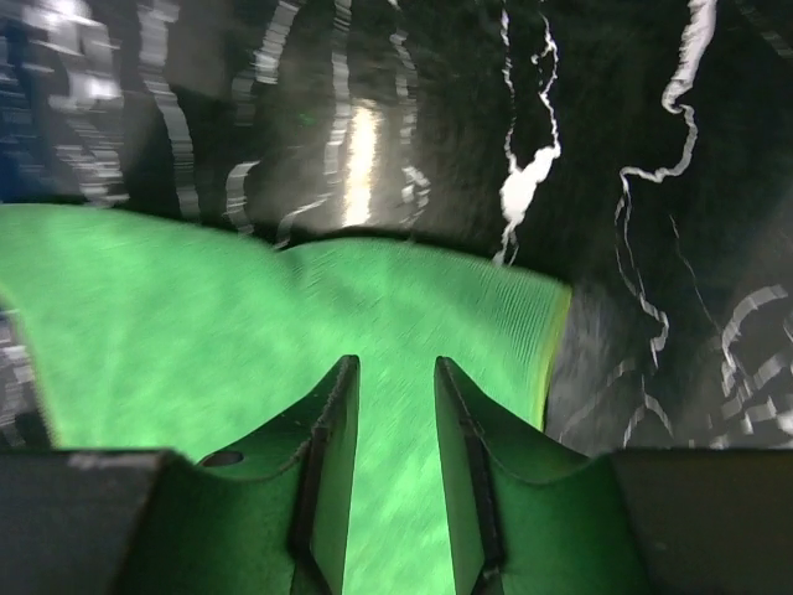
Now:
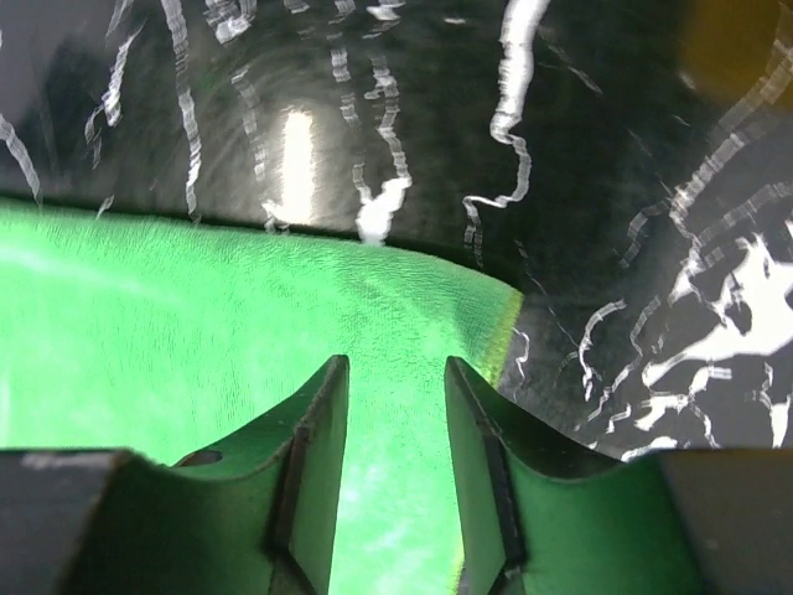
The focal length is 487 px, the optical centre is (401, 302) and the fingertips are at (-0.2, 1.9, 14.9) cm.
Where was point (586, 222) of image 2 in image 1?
[751, 199]
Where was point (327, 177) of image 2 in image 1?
[476, 144]
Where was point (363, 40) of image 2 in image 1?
[537, 3]
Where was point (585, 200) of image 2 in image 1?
[755, 175]
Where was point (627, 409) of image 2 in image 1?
[770, 407]
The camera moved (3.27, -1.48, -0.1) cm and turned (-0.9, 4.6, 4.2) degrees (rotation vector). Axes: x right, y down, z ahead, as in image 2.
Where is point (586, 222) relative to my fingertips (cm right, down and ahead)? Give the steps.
Same point in image 1: (751, 199)
Lens distortion: small
Corrected for the turn = (751, 199) rotated by (0.9, -4.6, -4.2) degrees = (688, 174)
Disparity in x = 688 - 586 = 102 px
Pixels from centre = 688 - 401 = 287 px
Depth = (focal length * move right - pixels from centre * move ahead) / disparity = (487 * 3.27 - 287 * (-0.1)) / 102 = (1592.49 - (-28.7)) / 102 = 1621.19 / 102 = 15.9 cm
Right of the camera = (x - centre x) * depth / focal length = (586 - 401) * 15.9 / 487 = 6.0 cm
Down from the camera = (y - centre y) * depth / focal length = (222 - 302) * 15.9 / 487 = -2.6 cm
Offset = (right, down, depth) - fingertips = (6.0, -2.6, 15.9) - (-0.2, 1.9, 14.9) = (6.2, -4.5, 1.0) cm
Between the fingers? no
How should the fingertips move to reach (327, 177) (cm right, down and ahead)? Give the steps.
Same point in image 1: (476, 144)
Lens distortion: small
Corrected for the turn = (476, 144) rotated by (0.9, -4.6, -4.2) degrees = (425, 133)
Disparity in x = 425 - 327 = 98 px
Pixels from centre = 425 - 401 = 24 px
Depth = (focal length * move right - pixels from centre * move ahead) / disparity = (487 * 3.27 - 24 * (-0.1)) / 98 = (1592.49 - (-2.4)) / 98 = 1594.89 / 98 = 16.3 cm
Right of the camera = (x - centre x) * depth / focal length = (327 - 401) * 16.3 / 487 = -2.5 cm
Down from the camera = (y - centre y) * depth / focal length = (177 - 302) * 16.3 / 487 = -4.2 cm
Offset = (right, down, depth) - fingertips = (-2.5, -4.2, 16.3) - (-0.2, 1.9, 14.9) = (-2.3, -6.1, 1.4) cm
Between the fingers? no
